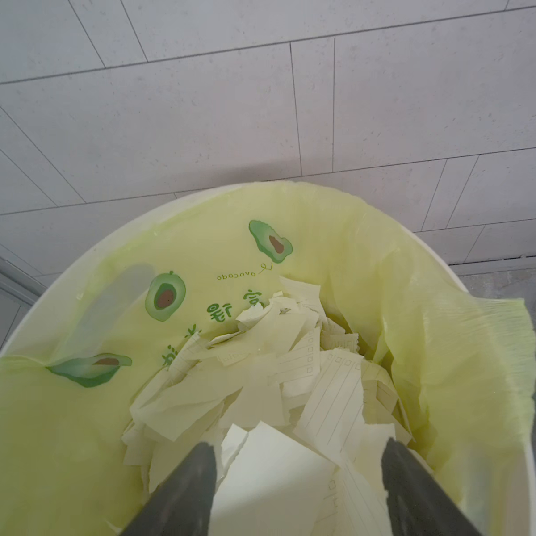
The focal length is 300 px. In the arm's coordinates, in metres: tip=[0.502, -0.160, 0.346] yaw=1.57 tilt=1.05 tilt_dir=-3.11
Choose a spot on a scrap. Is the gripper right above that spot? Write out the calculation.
Scrap: pixel (278, 469)
Where the gripper would land: (312, 468)
Gap right in the picture ≈ -0.021 m
Gap up in the picture ≈ 0.000 m
Picture right, in the arm's axes = (cos(yaw), sin(yaw)) = (cos(1.57), sin(1.57)) = (0.001, 1.000)
Picture up, in the arm's axes = (-sin(yaw), cos(yaw)) = (-1.000, 0.001)
Move = gap right × picture right + gap up × picture up = -0.021 × (0.001, 1.000) + 0.000 × (-1.000, 0.001) = (0.000, -0.021) m
New position = tip + move = (0.502, -0.160) + (0.000, -0.021) = (0.502, -0.181) m
Length of the move = √(0.000² + (-0.021)²) = 0.021 m
Lined up (within 0.02 m)? 0.021 ≥ 0.02, so no
